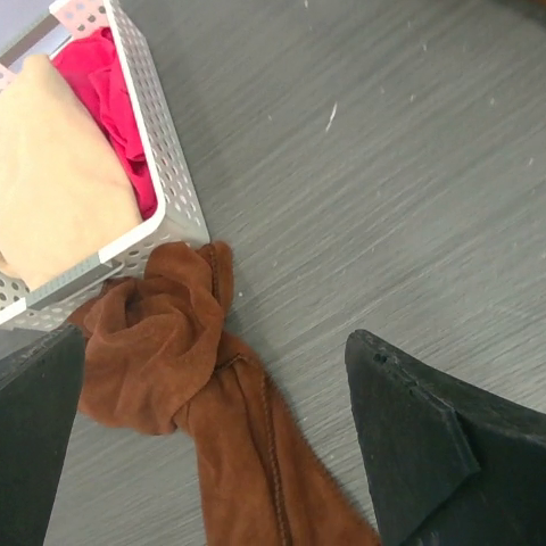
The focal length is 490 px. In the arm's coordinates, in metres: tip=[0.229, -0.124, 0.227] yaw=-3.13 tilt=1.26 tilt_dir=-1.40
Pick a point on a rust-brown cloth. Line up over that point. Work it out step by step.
Rust-brown cloth: pixel (166, 341)
Going straight down, the gripper lands at: (364, 399)
Offset right in the image ≈ -0.113 m
Offset up in the image ≈ 0.037 m
Image right, in the arm's axes = (cos(yaw), sin(yaw)) = (cos(-3.13), sin(-3.13)) = (-1.000, -0.012)
Image up, in the arm's axes = (-sin(yaw), cos(yaw)) = (0.012, -1.000)
Move = offset right · image right + offset up · image up = -0.113 · (-1.000, -0.012) + 0.037 · (0.012, -1.000) = (0.113, -0.036) m
Goal = tip + move = (0.229, -0.124) + (0.113, -0.036) = (0.342, -0.160) m
Length of the move = √(0.113² + (-0.036)²) = 0.119 m
Lined up before the move (within 0.02 m)? 0.119 ≥ 0.02, so no
